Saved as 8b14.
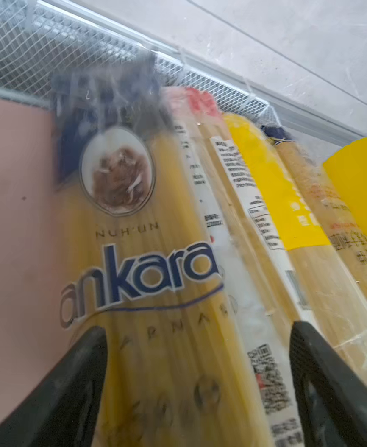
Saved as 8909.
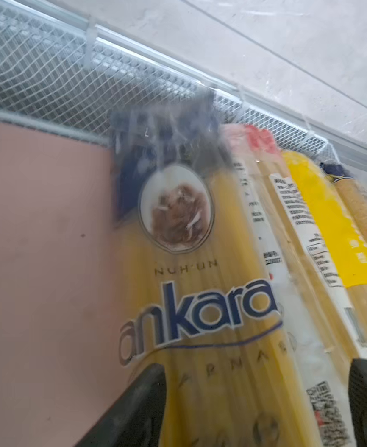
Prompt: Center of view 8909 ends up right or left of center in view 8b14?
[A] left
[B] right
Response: A

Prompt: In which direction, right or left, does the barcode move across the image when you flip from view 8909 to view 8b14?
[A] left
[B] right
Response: A

